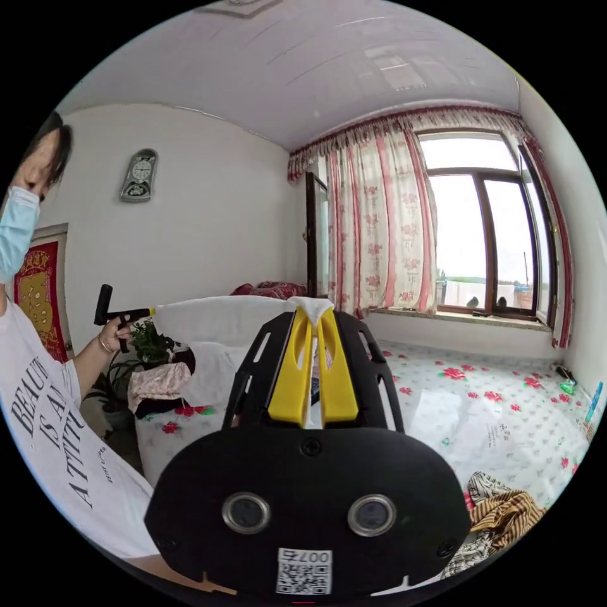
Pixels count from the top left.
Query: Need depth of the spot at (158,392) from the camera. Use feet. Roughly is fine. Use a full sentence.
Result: In camera coordinates, the spot at (158,392) has a depth of 3 feet.
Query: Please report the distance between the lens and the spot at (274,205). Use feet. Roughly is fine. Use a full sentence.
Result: Judging by eye, the spot at (274,205) is 8 feet from the camera.
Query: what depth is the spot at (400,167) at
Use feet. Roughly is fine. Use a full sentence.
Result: From where the picture was taken, the spot at (400,167) is about 6 feet away.
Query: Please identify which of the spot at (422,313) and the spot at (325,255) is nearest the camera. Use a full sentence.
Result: Between the spot at (422,313) and the spot at (325,255), the one more in the foreground is the spot at (422,313).
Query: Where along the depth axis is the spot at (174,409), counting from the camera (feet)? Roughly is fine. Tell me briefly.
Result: The scene depth at the spot at (174,409) is 3 feet.
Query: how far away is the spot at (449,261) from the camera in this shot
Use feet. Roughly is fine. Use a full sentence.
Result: Looking through the camera, the spot at (449,261) is about 6 feet away.
